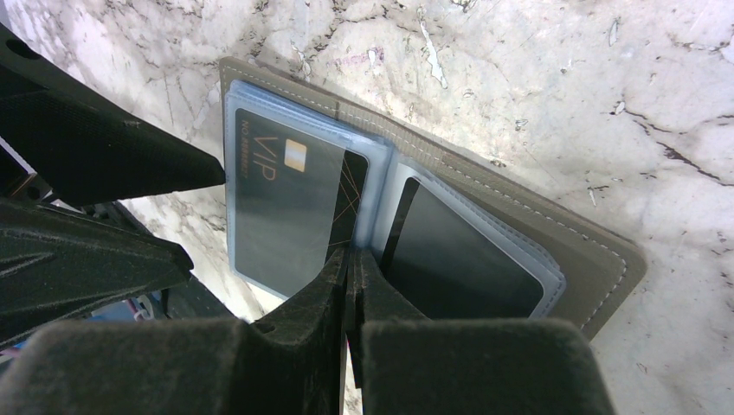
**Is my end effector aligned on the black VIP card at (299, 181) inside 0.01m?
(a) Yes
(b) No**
(b)

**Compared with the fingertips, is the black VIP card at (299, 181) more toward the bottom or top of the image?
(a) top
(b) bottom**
(a)

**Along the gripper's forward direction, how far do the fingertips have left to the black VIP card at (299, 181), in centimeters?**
1.7cm.

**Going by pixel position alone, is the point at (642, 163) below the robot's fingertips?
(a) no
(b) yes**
(a)

